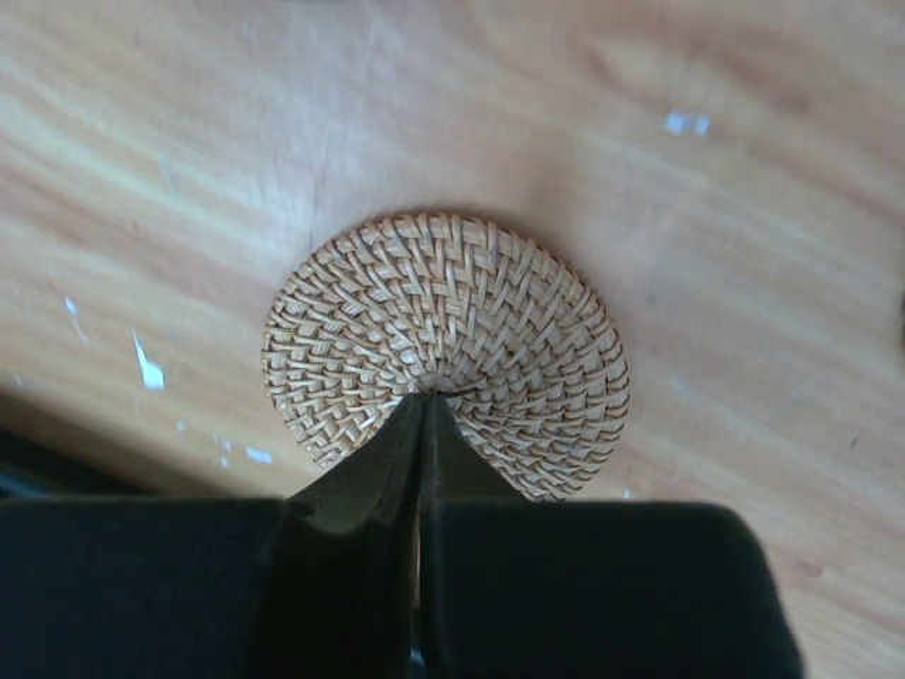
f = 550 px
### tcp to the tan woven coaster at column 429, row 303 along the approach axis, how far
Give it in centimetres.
About 1.3 centimeters along the axis.

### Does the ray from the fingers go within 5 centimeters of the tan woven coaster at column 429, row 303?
yes

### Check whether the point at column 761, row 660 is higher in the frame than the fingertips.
No.

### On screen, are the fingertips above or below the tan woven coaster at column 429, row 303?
The fingertips appear below the tan woven coaster at column 429, row 303 in the picture.

